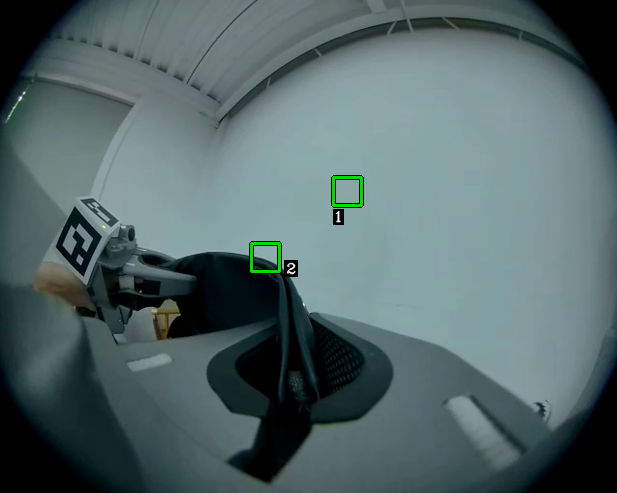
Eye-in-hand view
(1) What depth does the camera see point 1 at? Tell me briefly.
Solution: Looking through the camera, point 1 is about 453 millimeters away.
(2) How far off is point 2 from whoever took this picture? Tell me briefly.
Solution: Looking through the camera, point 2 is about 617 millimeters away.
